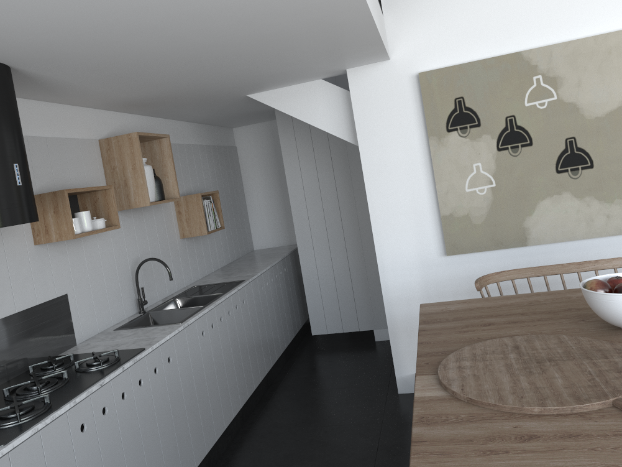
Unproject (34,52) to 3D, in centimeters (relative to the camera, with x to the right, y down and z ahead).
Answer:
(-112, -73, 213)

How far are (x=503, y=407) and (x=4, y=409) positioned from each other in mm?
1772

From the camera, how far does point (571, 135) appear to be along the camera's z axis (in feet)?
11.3

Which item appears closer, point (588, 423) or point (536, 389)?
point (588, 423)

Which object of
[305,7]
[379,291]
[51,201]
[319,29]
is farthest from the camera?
[379,291]

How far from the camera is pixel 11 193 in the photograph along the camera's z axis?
2167 mm

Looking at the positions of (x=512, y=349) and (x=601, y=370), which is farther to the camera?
(x=512, y=349)

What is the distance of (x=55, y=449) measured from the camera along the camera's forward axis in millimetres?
2040

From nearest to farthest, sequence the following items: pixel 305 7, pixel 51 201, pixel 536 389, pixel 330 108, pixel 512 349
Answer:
pixel 536 389 → pixel 512 349 → pixel 305 7 → pixel 51 201 → pixel 330 108

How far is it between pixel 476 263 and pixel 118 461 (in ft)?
8.12

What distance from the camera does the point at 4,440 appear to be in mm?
1858

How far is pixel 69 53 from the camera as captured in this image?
2.23 meters

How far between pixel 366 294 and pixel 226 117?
212 centimetres

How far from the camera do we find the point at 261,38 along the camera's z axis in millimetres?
2551

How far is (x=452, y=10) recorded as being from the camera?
3.54 metres

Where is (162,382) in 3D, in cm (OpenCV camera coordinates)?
(-77, 77, 285)

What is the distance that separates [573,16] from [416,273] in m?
1.88

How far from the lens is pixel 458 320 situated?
243cm

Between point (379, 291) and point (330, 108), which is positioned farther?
point (379, 291)

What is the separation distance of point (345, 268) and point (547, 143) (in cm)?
221

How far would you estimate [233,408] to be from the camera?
3689mm

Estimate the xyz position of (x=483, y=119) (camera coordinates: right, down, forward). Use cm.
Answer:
(110, -73, 354)

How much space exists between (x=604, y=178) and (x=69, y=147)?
3.26 m
